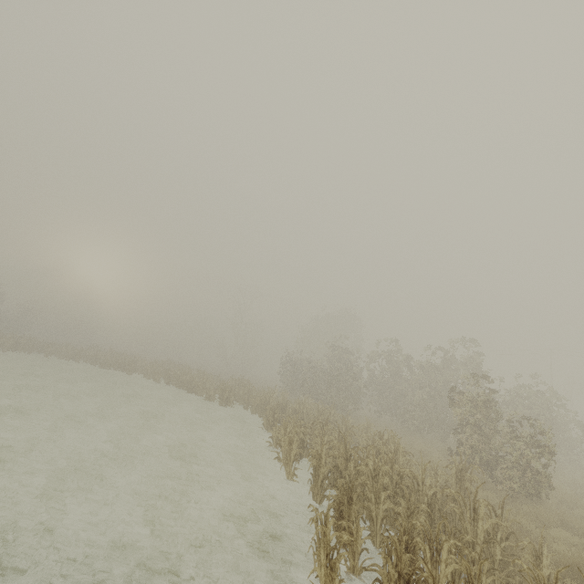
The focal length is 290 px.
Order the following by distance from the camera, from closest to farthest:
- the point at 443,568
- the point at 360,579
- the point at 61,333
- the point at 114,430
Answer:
1. the point at 443,568
2. the point at 360,579
3. the point at 114,430
4. the point at 61,333

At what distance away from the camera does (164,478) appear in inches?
368

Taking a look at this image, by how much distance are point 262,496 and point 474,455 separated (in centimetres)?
902

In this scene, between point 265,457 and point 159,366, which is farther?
point 159,366

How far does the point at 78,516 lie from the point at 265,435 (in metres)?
10.1

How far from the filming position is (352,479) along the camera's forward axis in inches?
305

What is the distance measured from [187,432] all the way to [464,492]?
40.0ft

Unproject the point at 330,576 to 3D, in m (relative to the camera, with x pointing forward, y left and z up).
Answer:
(4.41, -0.59, -4.30)

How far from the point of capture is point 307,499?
29.9 ft

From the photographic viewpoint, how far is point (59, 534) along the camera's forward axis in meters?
6.03

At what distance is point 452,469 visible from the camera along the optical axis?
858cm

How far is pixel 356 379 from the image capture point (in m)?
23.2

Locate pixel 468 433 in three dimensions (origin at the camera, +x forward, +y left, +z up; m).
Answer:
(12.09, -7.31, -5.88)

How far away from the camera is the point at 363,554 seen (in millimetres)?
6652

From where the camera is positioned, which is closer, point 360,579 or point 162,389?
point 360,579

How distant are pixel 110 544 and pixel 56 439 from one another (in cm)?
699

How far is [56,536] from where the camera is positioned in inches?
235

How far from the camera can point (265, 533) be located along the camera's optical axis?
7.13 metres

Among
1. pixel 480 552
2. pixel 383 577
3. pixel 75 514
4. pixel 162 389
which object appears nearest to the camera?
pixel 383 577

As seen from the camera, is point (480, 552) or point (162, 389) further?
point (162, 389)

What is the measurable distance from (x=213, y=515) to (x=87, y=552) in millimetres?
2927

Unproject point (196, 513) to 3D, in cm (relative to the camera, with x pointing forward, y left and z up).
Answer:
(771, 252, -584)
